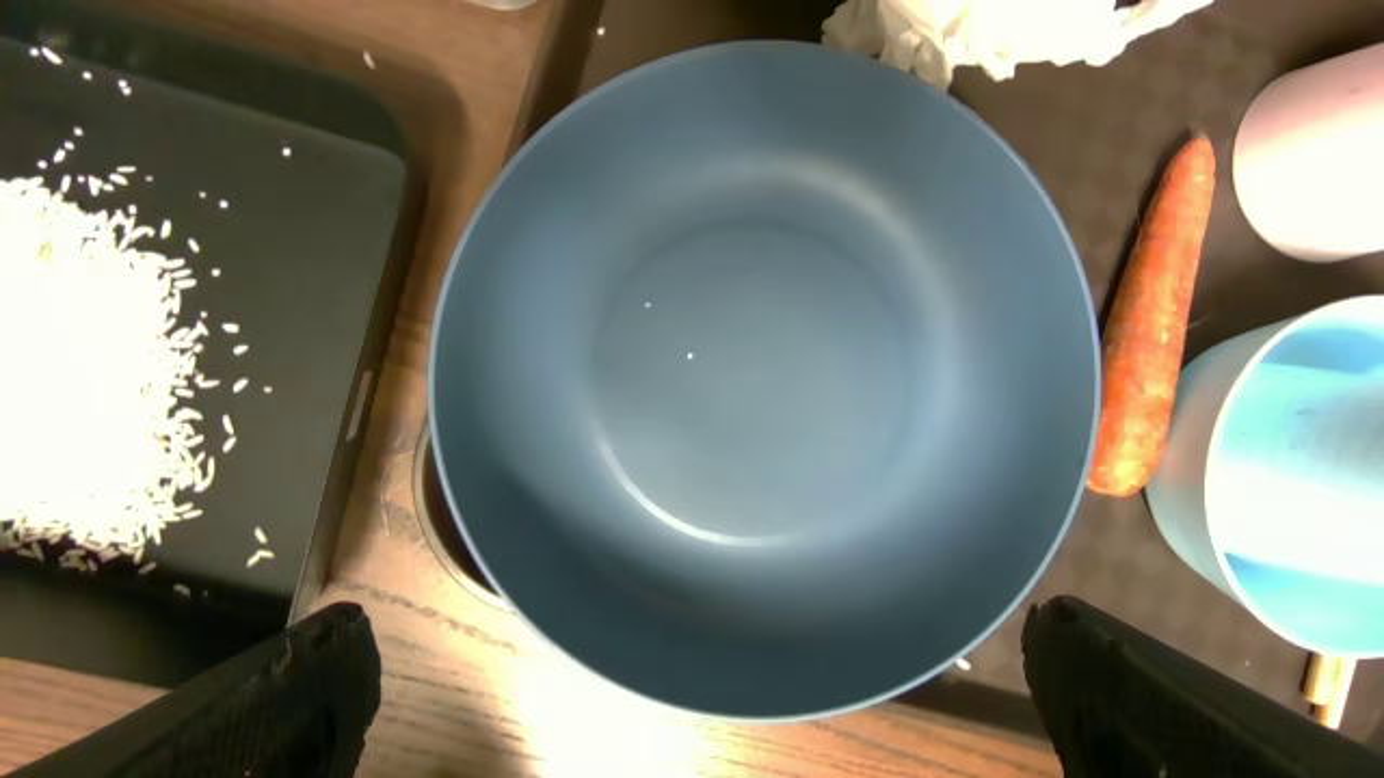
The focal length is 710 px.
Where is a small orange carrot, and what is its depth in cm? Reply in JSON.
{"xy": [1142, 314], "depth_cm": 24.5}
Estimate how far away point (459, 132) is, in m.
0.243
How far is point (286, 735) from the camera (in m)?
0.076
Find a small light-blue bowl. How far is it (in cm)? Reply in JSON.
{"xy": [1298, 487], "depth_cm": 21.6}
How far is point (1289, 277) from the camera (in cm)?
27.2
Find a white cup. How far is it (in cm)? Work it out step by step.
Location: (1322, 126)
Edge pixels: (1307, 68), (1307, 260)
Size in pixels = 260 − 68 = 192 px
True size ≈ 6.9 cm
Depth = focal length × true size ÷ size in pixels = 710 × 6.9 ÷ 192 = 25.5 cm
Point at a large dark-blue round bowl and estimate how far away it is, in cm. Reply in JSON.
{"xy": [755, 370], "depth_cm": 25.3}
